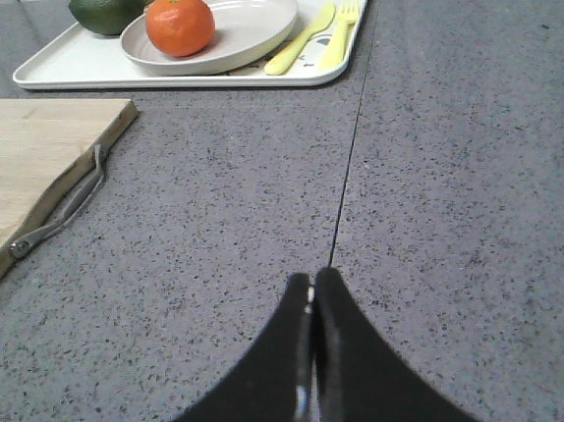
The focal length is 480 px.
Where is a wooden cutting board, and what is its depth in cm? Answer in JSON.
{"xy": [49, 136], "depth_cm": 41.9}
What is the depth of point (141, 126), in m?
0.44
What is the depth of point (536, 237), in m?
0.29
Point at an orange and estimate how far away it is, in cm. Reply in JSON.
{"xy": [180, 20], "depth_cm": 49.3}
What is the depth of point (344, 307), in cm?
9.3
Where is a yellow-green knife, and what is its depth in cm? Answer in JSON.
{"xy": [285, 58], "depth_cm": 48.6}
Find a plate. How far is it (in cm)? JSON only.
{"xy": [253, 17], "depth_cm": 59.5}
